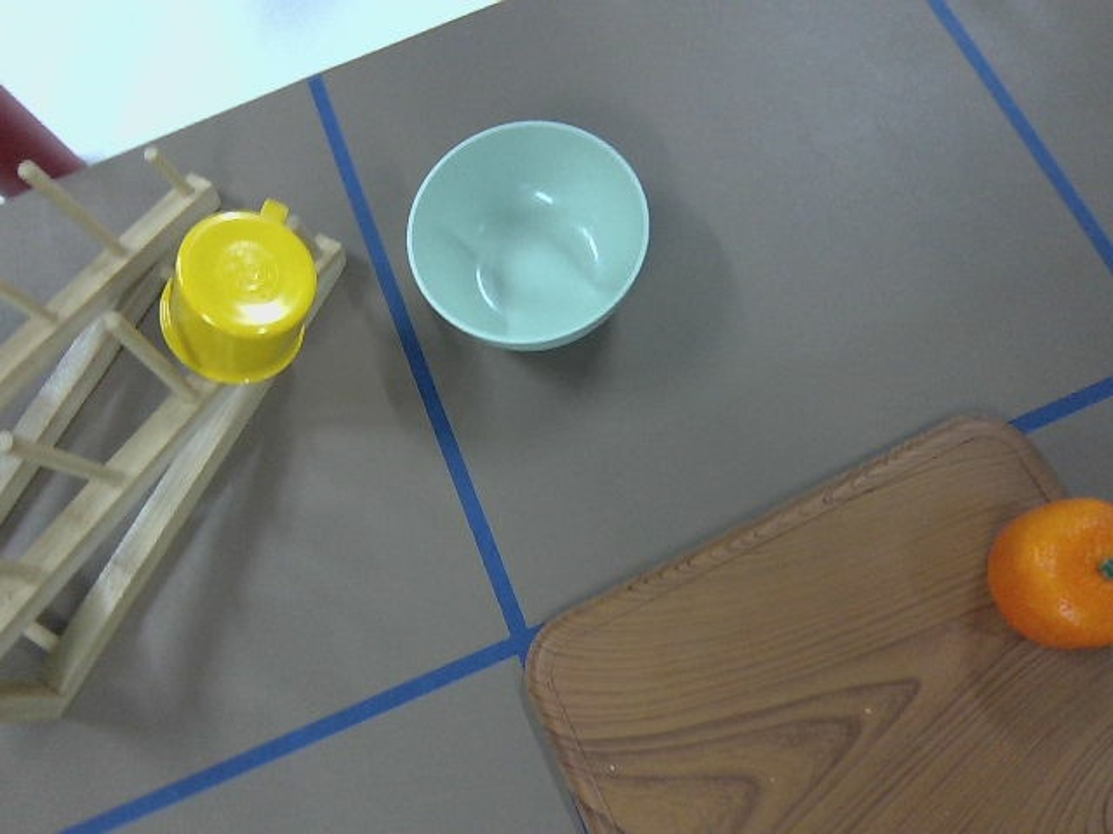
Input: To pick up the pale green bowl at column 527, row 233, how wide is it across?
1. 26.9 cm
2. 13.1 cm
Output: 2. 13.1 cm
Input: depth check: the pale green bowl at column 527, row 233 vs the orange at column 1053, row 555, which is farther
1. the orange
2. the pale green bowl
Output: 2. the pale green bowl
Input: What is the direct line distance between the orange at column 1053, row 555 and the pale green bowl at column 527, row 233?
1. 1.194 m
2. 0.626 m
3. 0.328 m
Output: 3. 0.328 m
